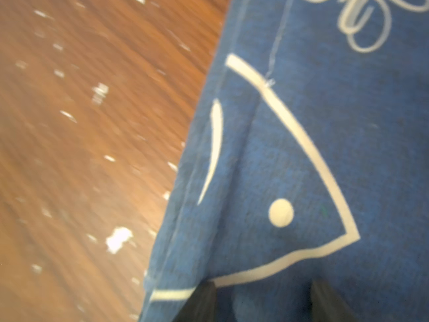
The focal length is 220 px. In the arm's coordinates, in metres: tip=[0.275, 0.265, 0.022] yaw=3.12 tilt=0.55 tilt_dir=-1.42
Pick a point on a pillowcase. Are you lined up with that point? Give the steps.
Pillowcase: at (407, 175)
Going straight down, the gripper lands at: (260, 296)
Error right in the image ≈ 0.061 m
Error up in the image ≈ 0.047 m
Image right, in the arm's axes = (cos(yaw), sin(yaw)) = (cos(3.12), sin(3.12)) = (-1.000, 0.022)
Image up, in the arm's axes = (-sin(yaw), cos(yaw)) = (-0.022, -1.000)
Move = error right * image right + error up * image up = 0.061 * (-1.000, 0.022) + 0.047 * (-0.022, -1.000) = (-0.062, -0.046) m
Goal = tip + move = (0.275, 0.265) + (-0.062, -0.046) = (0.213, 0.219) m
Distance to move = sqrt((-0.062)^2 + (-0.046)^2) = 0.077 m
Lined up (within 0.02 m)? 0.077 >= 0.02, so no
